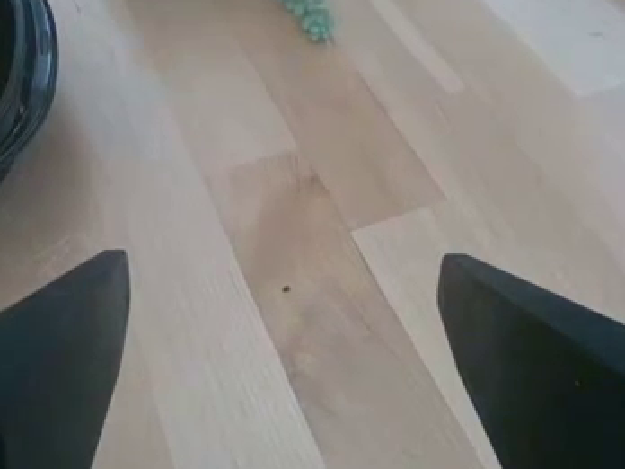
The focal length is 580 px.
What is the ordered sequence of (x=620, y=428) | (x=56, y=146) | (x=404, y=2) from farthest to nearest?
1. (x=404, y=2)
2. (x=56, y=146)
3. (x=620, y=428)

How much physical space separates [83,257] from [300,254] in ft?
0.281

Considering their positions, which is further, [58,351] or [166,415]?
[166,415]

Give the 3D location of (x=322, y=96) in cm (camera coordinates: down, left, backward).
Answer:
(-6.6, -0.4, -28.0)

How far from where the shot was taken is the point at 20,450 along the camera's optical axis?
0.070m

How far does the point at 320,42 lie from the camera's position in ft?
0.986

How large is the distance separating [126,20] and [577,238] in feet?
0.781

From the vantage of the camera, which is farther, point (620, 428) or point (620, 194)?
point (620, 194)

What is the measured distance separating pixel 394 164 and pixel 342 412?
0.111 m

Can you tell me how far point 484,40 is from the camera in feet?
1.030

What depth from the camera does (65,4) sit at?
29.7 cm

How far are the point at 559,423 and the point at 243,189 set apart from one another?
182 mm

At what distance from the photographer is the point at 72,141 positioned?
0.250 meters

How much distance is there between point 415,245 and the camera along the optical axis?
0.243 metres

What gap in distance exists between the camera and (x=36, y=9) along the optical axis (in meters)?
0.228

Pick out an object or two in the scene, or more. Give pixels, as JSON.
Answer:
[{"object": "tupperware", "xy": [6, 92]}]

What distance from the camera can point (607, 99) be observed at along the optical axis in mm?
300

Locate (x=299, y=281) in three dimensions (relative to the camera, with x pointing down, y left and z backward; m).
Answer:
(0.018, 0.006, -0.227)
